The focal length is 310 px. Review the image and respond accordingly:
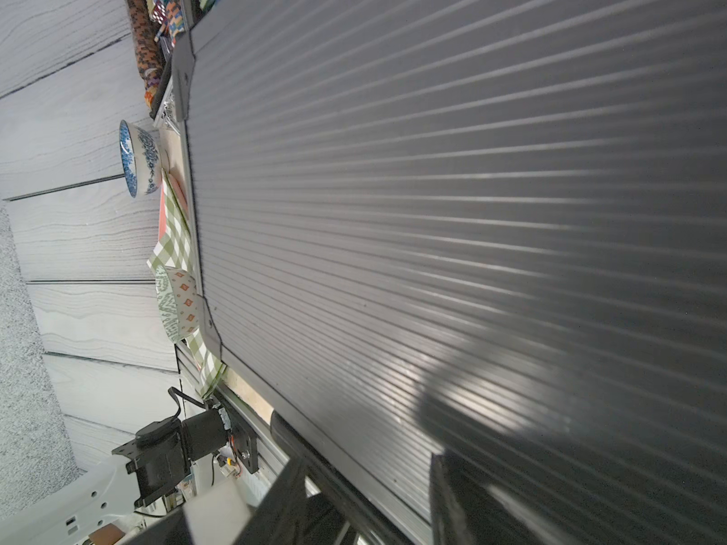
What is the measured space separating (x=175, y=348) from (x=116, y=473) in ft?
0.796

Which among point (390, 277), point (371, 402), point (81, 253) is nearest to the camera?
point (390, 277)

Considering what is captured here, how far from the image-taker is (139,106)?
48.8cm

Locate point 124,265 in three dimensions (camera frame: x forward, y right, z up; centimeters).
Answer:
(60.1, -45.6, 1.3)

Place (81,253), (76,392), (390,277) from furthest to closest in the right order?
(76,392), (81,253), (390,277)

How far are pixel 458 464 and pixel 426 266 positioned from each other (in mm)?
57

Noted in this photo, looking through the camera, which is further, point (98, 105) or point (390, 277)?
point (98, 105)

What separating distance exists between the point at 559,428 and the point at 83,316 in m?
0.939

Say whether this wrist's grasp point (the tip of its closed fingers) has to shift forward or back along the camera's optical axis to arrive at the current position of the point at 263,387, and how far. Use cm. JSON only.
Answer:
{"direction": "forward", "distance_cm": 8.2}

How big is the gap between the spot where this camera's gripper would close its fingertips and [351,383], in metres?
0.028

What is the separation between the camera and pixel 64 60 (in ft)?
1.758

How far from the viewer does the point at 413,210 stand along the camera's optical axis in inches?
3.16

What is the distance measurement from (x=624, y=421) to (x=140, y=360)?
31.29 inches

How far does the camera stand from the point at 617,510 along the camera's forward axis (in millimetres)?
63

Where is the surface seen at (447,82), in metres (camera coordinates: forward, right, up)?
(0.069, 0.019, 0.040)

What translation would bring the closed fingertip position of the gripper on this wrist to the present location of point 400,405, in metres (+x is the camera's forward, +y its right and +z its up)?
(0.007, 0.009, 0.012)

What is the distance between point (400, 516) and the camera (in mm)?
114

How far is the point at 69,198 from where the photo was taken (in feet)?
2.048

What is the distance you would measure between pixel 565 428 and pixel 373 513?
9.5 cm

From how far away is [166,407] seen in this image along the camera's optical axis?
643mm

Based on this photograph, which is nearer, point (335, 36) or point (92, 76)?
point (335, 36)

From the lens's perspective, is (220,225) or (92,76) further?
(92,76)

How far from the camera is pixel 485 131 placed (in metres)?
0.065

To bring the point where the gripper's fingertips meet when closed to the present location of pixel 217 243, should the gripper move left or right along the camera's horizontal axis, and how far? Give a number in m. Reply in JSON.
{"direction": "left", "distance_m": 0.088}

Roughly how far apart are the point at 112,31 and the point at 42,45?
7.60 inches

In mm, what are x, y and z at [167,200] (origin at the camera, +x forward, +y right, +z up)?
(423, -263, 90)

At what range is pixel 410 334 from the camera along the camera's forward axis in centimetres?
9.0
